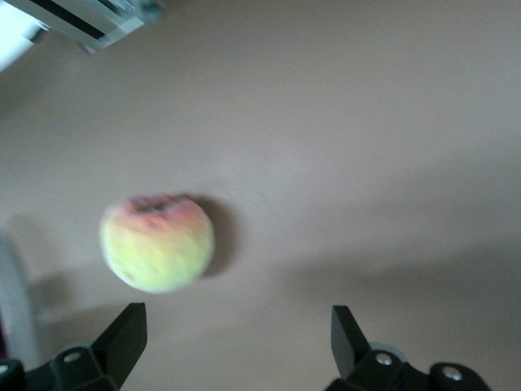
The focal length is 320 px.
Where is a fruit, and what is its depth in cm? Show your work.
Location: (156, 238)
Endpoints: (101, 243), (213, 243)
Apparent size = 213 - 101 = 112 px
Actual size ≈ 8.1 cm
Distance = focal length × actual size / apparent size = 320 × 8.1 / 112 = 23.1 cm
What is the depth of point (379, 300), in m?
0.236
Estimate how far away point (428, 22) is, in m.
0.225
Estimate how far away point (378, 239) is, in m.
0.236
